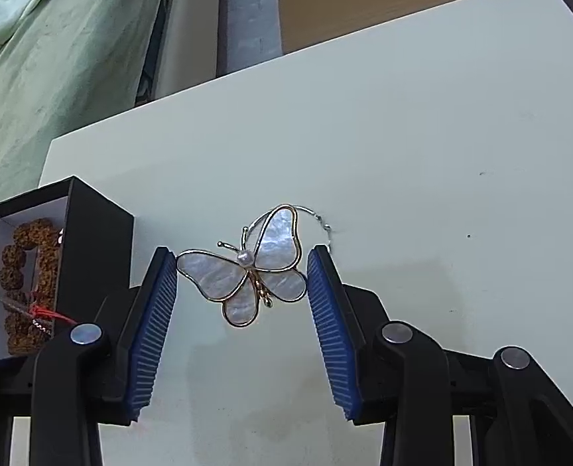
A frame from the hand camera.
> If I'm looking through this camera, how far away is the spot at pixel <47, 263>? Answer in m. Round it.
That's 0.24 metres.
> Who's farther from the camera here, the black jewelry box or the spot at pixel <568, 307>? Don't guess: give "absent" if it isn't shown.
The black jewelry box.
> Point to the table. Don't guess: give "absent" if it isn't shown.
<470, 195>
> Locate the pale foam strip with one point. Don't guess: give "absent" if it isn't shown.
absent
